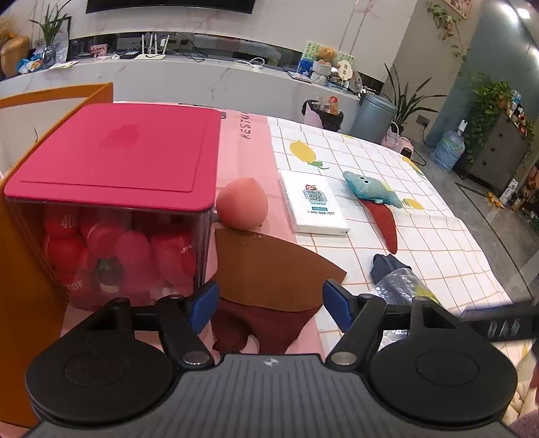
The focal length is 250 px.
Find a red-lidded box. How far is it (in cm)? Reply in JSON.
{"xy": [114, 168], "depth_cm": 10.0}
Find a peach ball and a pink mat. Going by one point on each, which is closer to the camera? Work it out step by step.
Peach ball: at (242, 204), depth ≈ 22.6 cm
Pink mat: at (249, 155), depth ≈ 35.4 cm
Compare the depths: 22.6 < 35.4
Answer: peach ball
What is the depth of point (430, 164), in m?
2.00
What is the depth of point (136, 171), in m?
0.10
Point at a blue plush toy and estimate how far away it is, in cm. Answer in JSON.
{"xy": [370, 190], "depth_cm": 32.3}
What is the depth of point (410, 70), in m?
1.58
